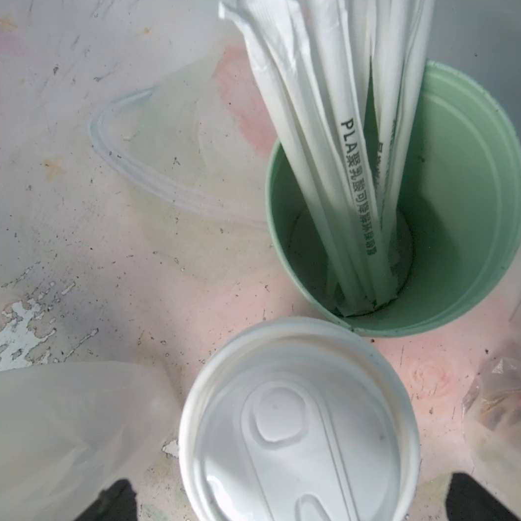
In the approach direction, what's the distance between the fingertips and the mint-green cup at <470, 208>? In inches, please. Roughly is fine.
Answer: about 4 in
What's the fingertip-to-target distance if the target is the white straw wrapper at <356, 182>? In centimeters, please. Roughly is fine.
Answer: about 13 cm
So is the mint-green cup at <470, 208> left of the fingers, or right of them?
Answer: right
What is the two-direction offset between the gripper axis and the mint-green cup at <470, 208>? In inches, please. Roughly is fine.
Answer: 4 in to the right, then 2 in up
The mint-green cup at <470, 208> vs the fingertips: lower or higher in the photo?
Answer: higher
